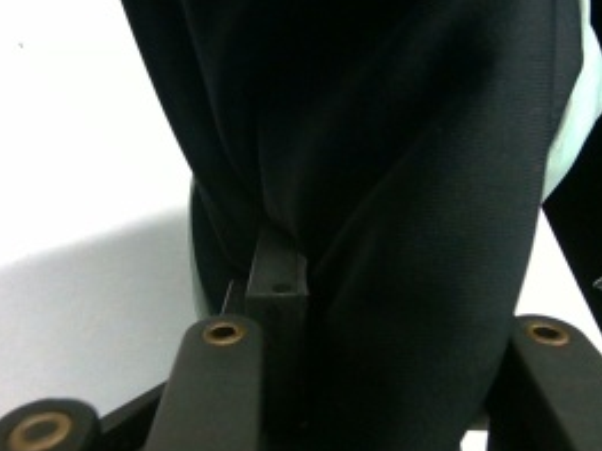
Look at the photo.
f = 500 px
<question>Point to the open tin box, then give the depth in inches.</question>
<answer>I can't tell, because I don't see any open tin box.</answer>
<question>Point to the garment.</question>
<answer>(378,175)</answer>
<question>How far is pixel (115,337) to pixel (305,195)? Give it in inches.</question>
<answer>roughly 6.6 inches</answer>
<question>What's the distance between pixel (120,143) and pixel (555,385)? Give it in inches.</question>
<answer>roughly 9.0 inches</answer>
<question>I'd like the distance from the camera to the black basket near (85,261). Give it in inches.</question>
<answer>I can't spot any black basket.</answer>
